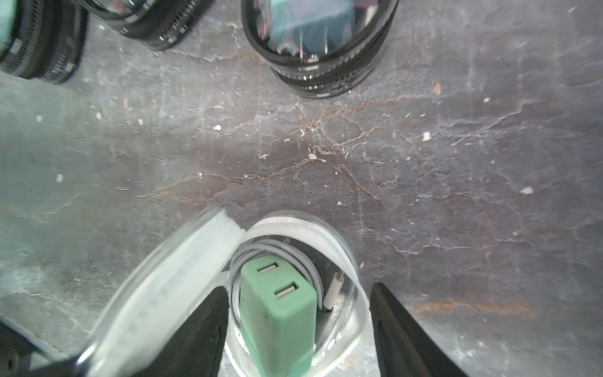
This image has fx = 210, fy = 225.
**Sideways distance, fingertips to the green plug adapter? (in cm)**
left by 0.9 centimetres

